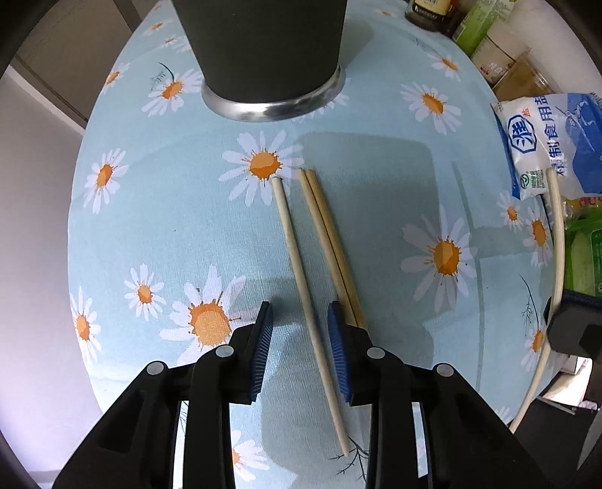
viewer distance to pixel (180,369) ... 7.1 cm.
depth to the black cup holder seen at (268,56) ... 9.6 cm.
pixel (312,352) depth beyond pixel (387,360) ... 5.4 cm.
